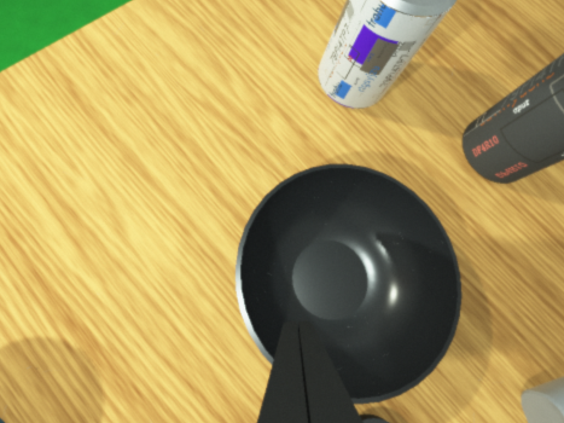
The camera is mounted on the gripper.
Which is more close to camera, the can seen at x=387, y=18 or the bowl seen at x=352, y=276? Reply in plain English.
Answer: The can, I think.
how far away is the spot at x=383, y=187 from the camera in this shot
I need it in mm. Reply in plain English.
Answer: That's 281 mm.
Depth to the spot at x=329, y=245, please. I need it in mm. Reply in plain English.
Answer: Depth: 303 mm.
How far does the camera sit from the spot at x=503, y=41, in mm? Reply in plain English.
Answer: 393 mm from the camera.
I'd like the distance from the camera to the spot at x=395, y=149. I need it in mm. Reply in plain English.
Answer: Looks like 339 mm.
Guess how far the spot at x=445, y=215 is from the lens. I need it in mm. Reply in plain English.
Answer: Looks like 331 mm.
